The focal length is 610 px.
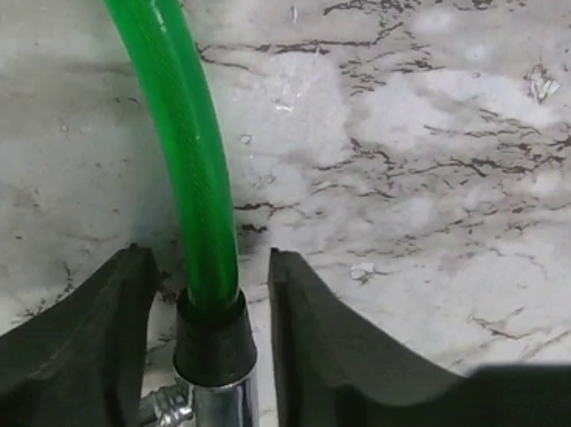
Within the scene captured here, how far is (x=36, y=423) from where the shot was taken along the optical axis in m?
0.064

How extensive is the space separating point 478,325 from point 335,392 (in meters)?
0.153

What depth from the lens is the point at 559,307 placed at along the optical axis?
0.703 feet

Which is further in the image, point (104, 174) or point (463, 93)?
point (463, 93)

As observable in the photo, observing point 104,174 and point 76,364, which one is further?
point 104,174

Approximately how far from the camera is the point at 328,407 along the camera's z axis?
0.066 m

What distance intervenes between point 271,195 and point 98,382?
7.2 centimetres

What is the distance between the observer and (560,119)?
170mm

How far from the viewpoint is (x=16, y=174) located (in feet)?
0.422

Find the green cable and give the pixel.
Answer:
[155, 25]

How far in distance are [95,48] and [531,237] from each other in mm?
141

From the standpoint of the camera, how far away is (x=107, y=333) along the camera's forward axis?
9.9 cm

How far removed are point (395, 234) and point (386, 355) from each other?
0.092 metres

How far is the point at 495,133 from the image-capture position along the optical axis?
0.544ft

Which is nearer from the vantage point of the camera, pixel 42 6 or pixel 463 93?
pixel 42 6

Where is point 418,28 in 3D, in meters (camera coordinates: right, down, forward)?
(0.031, -0.043, 0.142)

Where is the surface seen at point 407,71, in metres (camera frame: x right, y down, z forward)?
(0.029, -0.034, 0.147)

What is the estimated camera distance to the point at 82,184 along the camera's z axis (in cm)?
13.5
